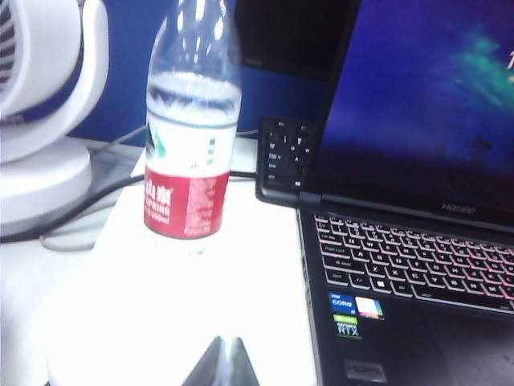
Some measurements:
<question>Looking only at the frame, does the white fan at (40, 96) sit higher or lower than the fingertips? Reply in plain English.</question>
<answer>The white fan at (40, 96) is higher in the frame.</answer>
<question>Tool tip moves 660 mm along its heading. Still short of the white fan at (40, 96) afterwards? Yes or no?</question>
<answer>No</answer>
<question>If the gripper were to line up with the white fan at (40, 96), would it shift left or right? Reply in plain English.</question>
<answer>Left!</answer>
